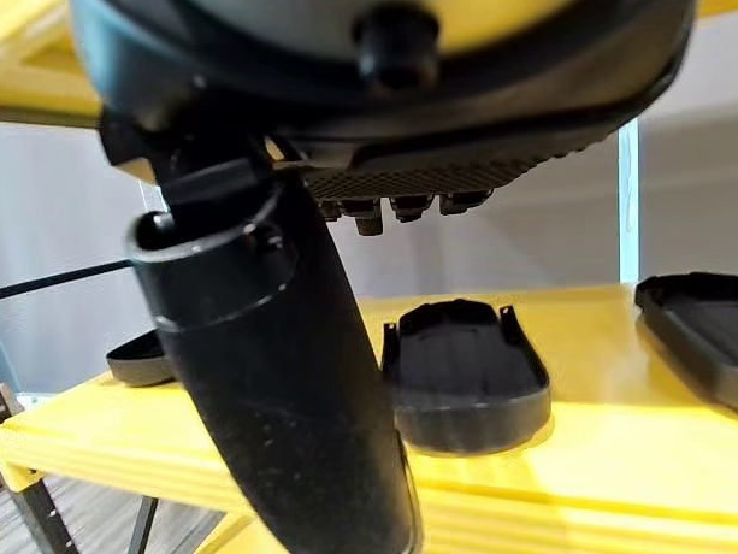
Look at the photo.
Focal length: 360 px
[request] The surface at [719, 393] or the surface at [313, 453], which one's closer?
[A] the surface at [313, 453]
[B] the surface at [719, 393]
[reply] [A] the surface at [313, 453]
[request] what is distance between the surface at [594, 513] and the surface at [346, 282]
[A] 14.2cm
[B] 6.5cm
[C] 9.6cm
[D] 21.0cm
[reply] [D] 21.0cm
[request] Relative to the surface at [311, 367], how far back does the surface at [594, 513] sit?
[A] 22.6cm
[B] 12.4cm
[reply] [B] 12.4cm
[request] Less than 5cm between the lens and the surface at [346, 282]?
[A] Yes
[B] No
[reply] [B] No
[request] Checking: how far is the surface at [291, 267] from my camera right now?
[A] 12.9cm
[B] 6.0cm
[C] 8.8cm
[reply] [B] 6.0cm
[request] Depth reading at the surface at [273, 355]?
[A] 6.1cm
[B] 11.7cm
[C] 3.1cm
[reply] [A] 6.1cm
